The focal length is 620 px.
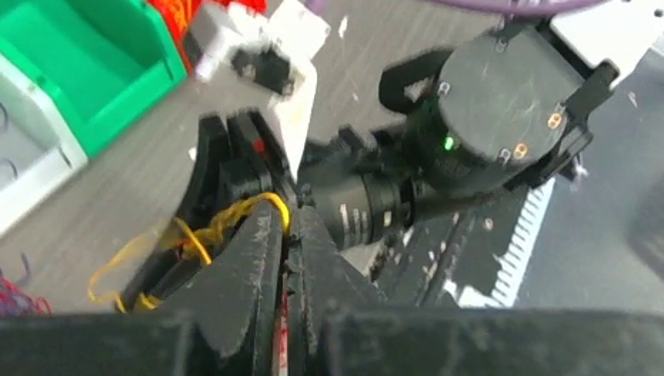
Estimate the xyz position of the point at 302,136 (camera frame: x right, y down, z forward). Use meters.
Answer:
(-0.014, -0.023, 0.272)

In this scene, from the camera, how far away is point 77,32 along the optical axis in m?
0.564

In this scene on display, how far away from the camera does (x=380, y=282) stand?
0.574 metres

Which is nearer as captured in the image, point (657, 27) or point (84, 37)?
point (657, 27)

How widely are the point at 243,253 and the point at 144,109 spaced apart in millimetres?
453

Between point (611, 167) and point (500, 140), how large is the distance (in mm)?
531

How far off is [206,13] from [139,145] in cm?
31.3

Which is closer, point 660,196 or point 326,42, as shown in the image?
point 326,42

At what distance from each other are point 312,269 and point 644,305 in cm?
65.5

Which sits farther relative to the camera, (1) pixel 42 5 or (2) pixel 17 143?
(1) pixel 42 5

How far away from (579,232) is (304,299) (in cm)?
63.8

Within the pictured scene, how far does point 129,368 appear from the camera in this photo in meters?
0.033

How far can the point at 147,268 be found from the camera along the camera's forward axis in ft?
1.084

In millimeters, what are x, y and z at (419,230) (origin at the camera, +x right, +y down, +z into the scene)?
(83, 40, 607)

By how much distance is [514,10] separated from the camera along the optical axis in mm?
340

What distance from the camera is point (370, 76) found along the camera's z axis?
2.177ft

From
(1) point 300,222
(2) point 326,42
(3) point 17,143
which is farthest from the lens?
(2) point 326,42

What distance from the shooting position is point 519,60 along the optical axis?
0.264 metres

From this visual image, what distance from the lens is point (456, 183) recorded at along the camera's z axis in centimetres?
28.6

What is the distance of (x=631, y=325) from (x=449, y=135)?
0.222m

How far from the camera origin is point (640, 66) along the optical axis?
807mm

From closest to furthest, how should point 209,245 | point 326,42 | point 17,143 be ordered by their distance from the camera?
point 209,245 → point 17,143 → point 326,42

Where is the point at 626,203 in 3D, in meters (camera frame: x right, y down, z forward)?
(0.325, 0.016, 0.708)
